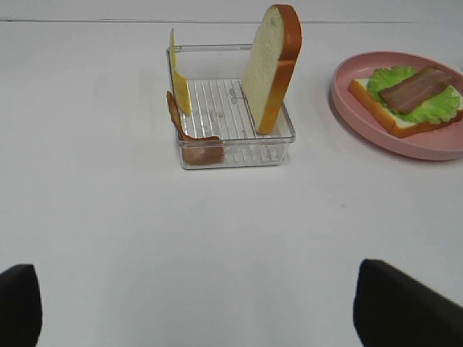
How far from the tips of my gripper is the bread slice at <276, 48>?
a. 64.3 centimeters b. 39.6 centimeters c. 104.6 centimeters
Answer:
b. 39.6 centimeters
